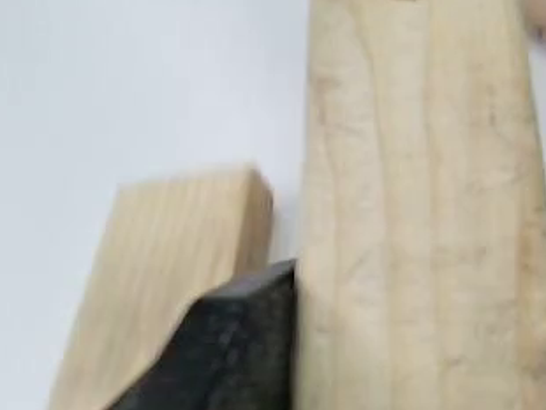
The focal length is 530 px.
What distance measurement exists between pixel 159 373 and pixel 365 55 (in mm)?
65

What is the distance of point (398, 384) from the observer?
0.071 m

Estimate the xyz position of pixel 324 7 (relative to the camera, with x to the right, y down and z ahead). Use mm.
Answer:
(10, -38, 107)

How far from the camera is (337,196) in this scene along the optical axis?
3.53 inches

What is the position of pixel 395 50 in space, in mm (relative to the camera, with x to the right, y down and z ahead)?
(22, -28, 97)

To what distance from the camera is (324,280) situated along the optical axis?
8.3 centimetres

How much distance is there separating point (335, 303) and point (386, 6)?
5.8 cm

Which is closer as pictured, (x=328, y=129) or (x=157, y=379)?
(x=157, y=379)

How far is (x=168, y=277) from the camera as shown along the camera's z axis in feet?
0.489

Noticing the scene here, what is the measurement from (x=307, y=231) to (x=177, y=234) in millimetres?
74

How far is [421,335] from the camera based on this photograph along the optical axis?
0.074m

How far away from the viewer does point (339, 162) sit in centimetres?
9.2

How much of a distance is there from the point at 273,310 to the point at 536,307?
38 mm

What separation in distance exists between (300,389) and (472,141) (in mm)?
49

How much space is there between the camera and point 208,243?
0.497 feet

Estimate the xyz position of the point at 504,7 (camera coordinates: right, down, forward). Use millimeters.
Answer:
(43, -37, 96)

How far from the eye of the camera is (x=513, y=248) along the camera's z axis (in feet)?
0.247

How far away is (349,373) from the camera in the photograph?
75mm

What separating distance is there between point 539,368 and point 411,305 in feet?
0.067
